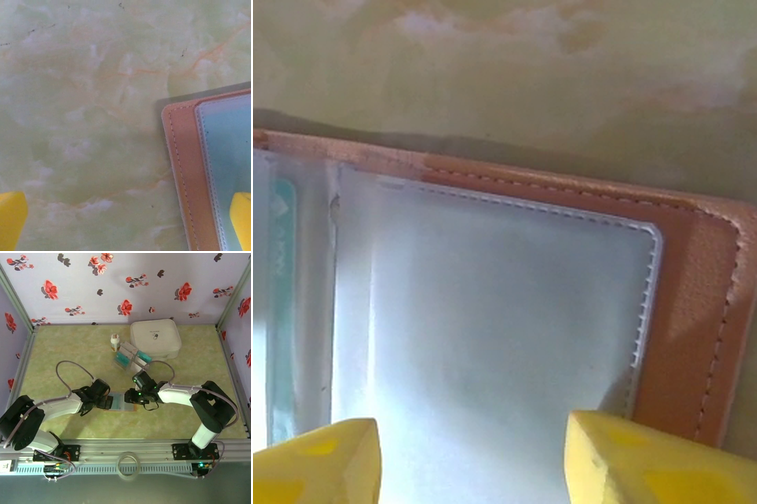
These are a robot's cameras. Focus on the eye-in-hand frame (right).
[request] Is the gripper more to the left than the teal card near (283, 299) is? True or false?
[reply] false
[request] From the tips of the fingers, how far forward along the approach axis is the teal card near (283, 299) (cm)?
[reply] 4.2cm
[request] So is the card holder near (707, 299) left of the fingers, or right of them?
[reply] right
